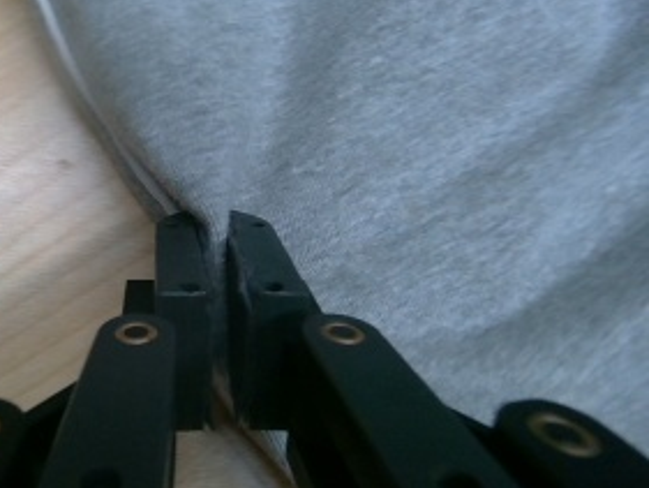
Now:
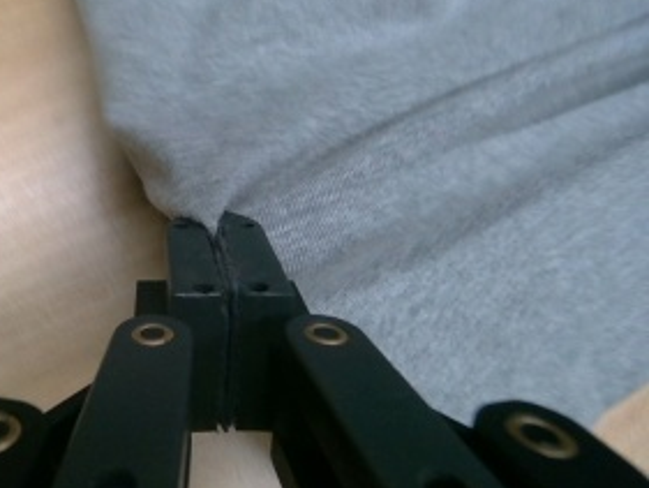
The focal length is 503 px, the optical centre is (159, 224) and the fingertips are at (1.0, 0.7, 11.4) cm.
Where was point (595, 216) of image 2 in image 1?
out of view
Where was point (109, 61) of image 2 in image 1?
[106, 74]
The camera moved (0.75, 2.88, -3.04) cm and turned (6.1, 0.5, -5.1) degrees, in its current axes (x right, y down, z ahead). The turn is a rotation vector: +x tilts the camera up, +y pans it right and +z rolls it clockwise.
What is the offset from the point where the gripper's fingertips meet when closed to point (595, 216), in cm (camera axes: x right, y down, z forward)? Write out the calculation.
Same point in image 1: out of view, so can't triangulate
Depth ≈ 17.9 cm
Right of the camera ≈ 15.7 cm
Down from the camera ≈ -0.3 cm
Offset = (right, down, depth) - fingertips = (15.7, -0.3, 17.9) - (1.0, 0.7, 11.4) = (14.7, -1.0, 6.5) cm
Between the fingers? no
